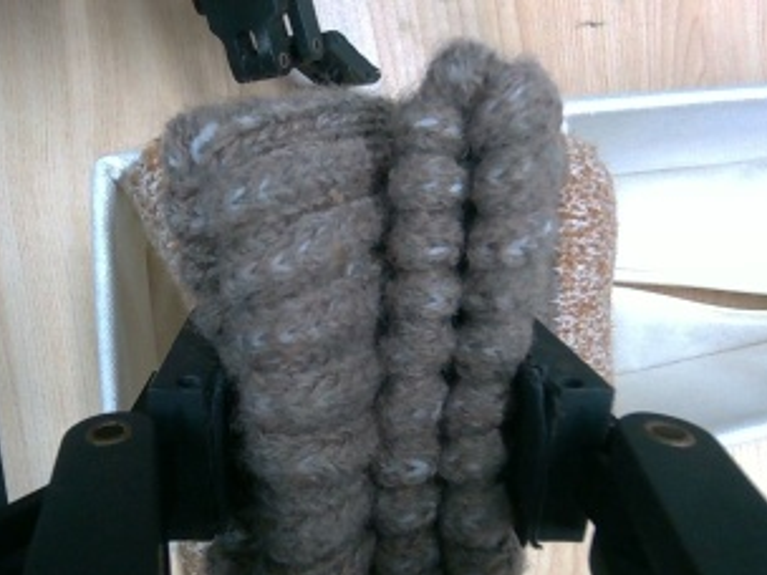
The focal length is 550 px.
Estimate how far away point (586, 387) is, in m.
0.073
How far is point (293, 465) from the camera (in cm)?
7.5
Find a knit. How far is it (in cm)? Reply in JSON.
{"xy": [357, 220], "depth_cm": 7.9}
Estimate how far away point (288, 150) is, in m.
0.076
